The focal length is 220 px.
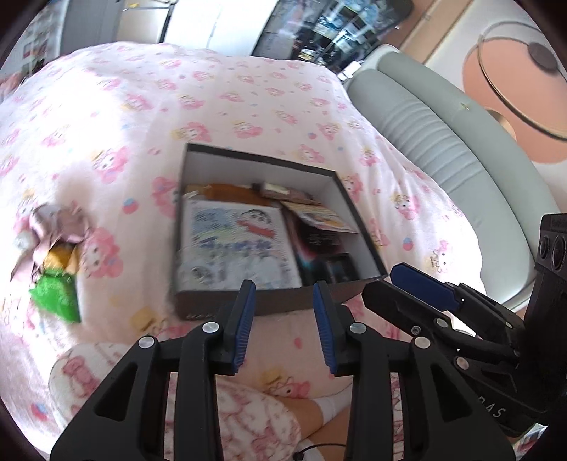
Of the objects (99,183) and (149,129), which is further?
(149,129)

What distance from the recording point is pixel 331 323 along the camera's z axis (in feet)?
0.267

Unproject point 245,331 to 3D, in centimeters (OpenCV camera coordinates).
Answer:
(-1.5, 4.1, 8.4)

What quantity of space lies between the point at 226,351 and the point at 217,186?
315mm

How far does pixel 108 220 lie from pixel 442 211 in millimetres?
774

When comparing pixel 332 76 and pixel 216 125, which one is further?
pixel 332 76

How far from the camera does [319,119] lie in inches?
26.52

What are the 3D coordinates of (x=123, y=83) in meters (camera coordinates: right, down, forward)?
(-0.465, -0.442, 0.393)

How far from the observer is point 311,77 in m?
0.873

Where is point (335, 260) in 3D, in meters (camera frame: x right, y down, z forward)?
(0.088, 0.044, 0.356)

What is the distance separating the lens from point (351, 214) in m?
0.391

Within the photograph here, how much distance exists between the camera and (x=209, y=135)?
1.464 ft

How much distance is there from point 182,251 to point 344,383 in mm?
325

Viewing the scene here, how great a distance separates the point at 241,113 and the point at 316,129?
0.795ft

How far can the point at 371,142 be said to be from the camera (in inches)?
27.37

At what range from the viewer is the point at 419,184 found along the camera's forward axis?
0.559 meters

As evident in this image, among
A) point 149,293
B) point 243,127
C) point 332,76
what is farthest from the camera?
point 332,76

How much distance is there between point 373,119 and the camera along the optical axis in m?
1.017

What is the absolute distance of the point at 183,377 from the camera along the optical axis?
0.167 ft

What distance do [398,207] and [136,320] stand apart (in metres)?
0.599

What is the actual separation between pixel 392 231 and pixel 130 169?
0.573m

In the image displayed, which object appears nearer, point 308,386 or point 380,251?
point 308,386

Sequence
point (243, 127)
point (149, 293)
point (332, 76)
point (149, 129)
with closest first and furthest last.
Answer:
point (149, 293) → point (149, 129) → point (243, 127) → point (332, 76)
